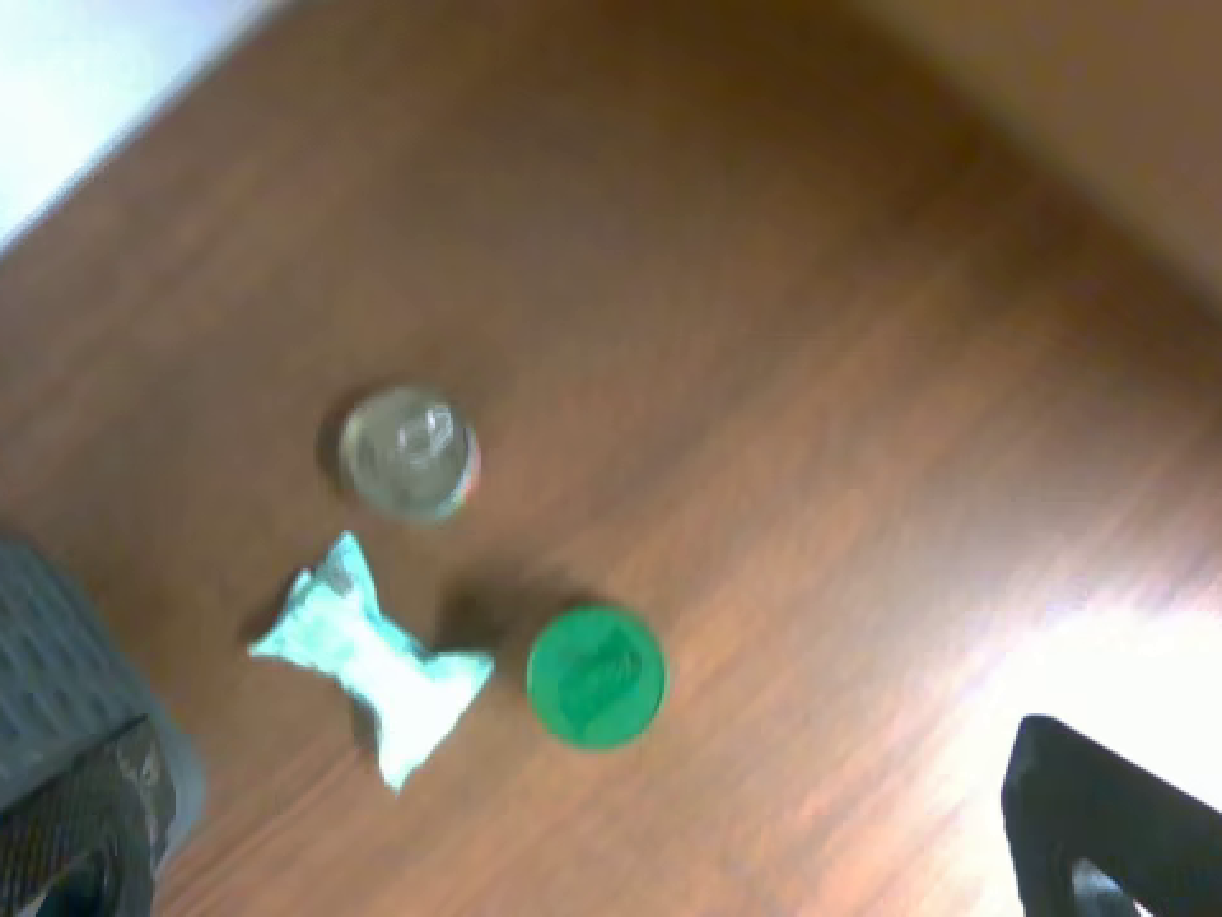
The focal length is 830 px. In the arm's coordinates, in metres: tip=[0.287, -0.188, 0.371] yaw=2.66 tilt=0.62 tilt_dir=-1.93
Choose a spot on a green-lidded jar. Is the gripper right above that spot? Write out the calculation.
Green-lidded jar: pixel (594, 673)
Spot straight below the gripper: (649, 649)
Error right in the image ≈ -0.026 m
Error up in the image ≈ -0.011 m
Image right, in the arm's axes = (cos(yaw), sin(yaw)) = (cos(2.66), sin(2.66)) = (-0.886, 0.463)
Image up, in the arm's axes = (-sin(yaw), cos(yaw)) = (-0.463, -0.886)
Move = error right × image right + error up × image up = -0.026 × (-0.886, 0.463) + (-0.011) × (-0.463, -0.886) = (0.028, -0.002) m
New position = tip + move = (0.287, -0.188) + (0.028, -0.002) = (0.315, -0.190) m
Distance to move = √(0.028² + (-0.002)²) = 0.028 m
Lined up (within 0.02 m)? 0.028 ≥ 0.02, so no
